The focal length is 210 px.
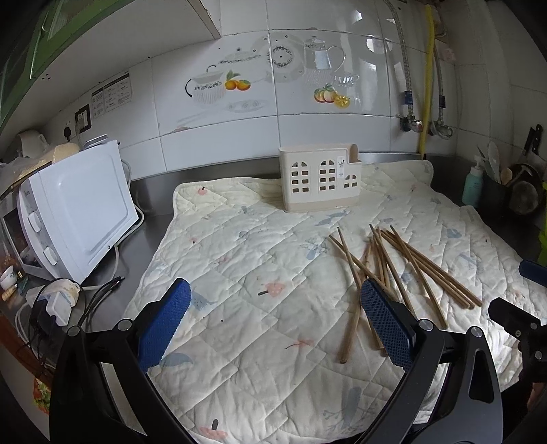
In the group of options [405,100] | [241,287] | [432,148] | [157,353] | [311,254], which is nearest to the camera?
[157,353]

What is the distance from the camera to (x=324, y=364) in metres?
0.175

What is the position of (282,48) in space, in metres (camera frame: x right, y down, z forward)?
(0.016, -0.441, 0.404)

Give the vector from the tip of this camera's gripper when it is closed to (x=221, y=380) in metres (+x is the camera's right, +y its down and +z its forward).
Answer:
(-0.055, 0.128, 0.034)

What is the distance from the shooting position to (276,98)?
1.546 ft

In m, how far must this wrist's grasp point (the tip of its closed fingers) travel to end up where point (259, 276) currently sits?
0.183

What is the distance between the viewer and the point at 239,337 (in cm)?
21.4

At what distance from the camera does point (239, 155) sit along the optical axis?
1.766 ft

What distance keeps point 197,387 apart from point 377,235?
1.190 ft

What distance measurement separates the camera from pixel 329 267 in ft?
1.016

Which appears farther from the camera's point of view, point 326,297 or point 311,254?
point 311,254

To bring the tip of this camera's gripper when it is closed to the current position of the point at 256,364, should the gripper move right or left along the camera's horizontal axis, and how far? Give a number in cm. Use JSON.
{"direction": "left", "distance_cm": 2.0}

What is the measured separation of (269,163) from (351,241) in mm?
296

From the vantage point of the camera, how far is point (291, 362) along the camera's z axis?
18.2 cm

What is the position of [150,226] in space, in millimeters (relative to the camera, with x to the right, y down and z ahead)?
(-352, 17, 516)

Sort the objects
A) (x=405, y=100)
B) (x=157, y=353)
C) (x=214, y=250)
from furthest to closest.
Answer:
1. (x=405, y=100)
2. (x=214, y=250)
3. (x=157, y=353)

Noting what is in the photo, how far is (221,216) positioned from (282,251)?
0.209 m

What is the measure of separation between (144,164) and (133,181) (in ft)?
0.217

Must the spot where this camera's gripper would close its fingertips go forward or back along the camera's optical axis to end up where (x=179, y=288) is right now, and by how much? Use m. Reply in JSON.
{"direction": "back", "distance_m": 0.031}

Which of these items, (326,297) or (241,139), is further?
(241,139)

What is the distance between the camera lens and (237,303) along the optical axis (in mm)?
261

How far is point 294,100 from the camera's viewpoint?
1.564 feet

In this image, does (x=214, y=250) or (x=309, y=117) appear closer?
(x=214, y=250)

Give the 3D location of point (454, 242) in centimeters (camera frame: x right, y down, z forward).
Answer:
(35.7, 4.3, 30.6)

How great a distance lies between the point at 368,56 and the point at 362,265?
55.2cm

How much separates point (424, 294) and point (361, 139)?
1.478ft

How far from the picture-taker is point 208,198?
0.538 meters
